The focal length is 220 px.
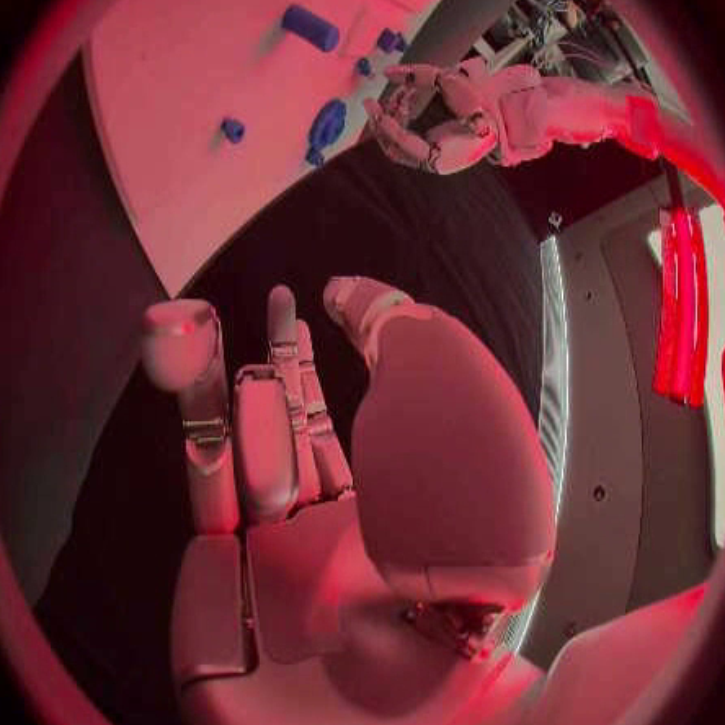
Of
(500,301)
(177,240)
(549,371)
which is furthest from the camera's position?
(549,371)

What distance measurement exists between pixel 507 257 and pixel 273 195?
179.1 centimetres

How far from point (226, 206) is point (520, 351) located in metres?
1.795

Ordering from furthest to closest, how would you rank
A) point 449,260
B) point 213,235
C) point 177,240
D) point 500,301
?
1. point 500,301
2. point 449,260
3. point 213,235
4. point 177,240

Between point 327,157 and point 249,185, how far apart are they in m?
0.188

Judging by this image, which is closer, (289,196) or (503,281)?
(289,196)

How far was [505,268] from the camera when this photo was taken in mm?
1376

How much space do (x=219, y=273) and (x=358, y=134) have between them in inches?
13.19

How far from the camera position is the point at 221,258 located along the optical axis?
21.2 cm

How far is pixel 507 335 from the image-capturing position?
1.275m

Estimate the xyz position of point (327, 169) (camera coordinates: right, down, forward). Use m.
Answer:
(-0.060, -0.273, 0.324)

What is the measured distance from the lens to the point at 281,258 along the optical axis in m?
0.278

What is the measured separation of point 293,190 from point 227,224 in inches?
4.90

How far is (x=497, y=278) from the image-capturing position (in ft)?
4.169

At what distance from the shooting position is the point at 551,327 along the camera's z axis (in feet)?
6.038

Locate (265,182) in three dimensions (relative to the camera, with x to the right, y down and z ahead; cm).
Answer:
(-11.2, -16.9, 20.7)

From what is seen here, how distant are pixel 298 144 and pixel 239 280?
151mm

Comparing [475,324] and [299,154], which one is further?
[475,324]

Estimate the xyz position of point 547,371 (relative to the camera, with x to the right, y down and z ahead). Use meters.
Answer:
(1.841, 0.060, 1.710)

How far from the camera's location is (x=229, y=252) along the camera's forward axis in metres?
0.218

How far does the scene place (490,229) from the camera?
1.304 m

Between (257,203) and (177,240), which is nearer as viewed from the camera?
(177,240)

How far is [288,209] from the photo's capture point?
0.277m
